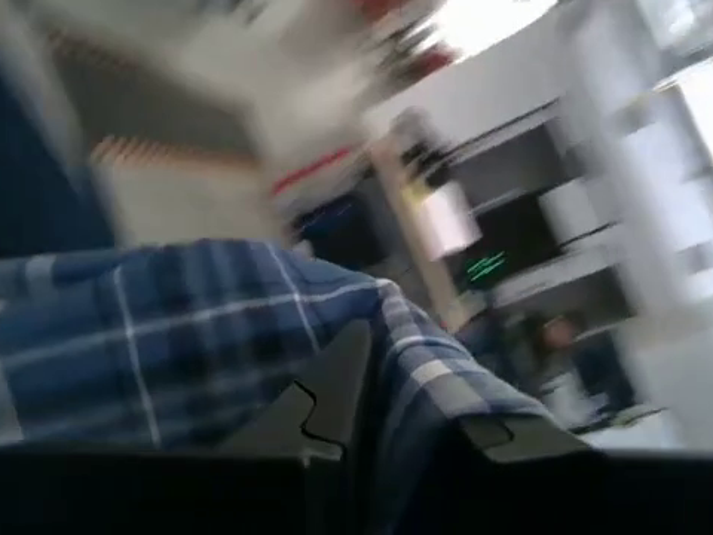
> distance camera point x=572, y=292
10.5 feet
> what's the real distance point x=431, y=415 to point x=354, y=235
7.5 feet
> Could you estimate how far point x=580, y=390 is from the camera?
9.6 feet
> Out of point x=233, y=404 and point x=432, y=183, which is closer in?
point x=233, y=404
